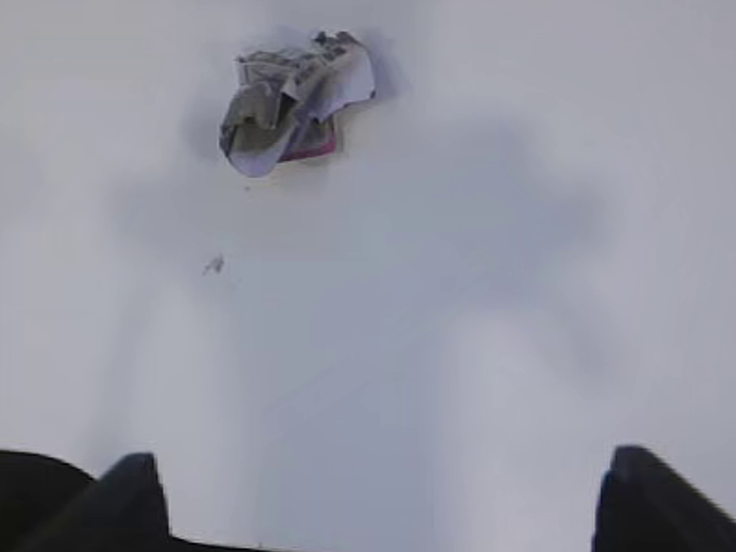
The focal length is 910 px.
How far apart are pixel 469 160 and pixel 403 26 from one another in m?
0.052

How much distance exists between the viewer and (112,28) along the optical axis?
0.331 metres

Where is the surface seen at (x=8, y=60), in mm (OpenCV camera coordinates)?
(-130, -78, 335)

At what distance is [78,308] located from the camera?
1.078 feet

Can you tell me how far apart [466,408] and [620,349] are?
0.182 ft

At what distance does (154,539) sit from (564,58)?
0.804ft

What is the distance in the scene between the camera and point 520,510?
1.007 feet

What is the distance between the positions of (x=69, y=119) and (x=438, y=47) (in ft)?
0.442

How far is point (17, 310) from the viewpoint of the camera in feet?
1.086

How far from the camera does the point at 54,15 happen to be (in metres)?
0.333

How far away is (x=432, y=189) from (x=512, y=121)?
0.036 m

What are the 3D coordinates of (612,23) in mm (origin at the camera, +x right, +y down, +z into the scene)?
(83, -86, 310)

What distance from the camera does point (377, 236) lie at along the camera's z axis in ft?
1.038

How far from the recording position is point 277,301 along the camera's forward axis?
1.049 feet

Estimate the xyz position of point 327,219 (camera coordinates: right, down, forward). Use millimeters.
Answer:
(-14, -20, 319)

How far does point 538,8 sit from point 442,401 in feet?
0.456

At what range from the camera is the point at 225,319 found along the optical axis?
0.322m

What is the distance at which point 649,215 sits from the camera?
0.305 metres
